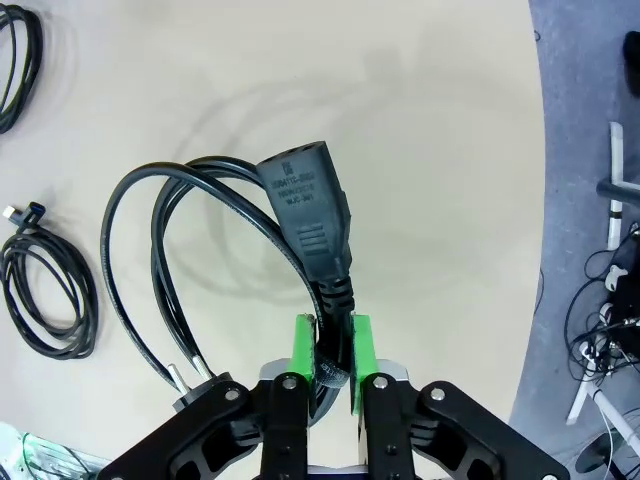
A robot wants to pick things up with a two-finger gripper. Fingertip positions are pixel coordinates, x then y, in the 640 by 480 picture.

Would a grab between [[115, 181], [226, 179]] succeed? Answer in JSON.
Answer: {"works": false, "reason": "finger_hits_object"}

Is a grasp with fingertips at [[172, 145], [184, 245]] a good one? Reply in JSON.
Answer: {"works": true}

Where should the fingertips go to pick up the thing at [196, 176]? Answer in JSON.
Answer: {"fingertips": [[190, 142], [202, 201]]}

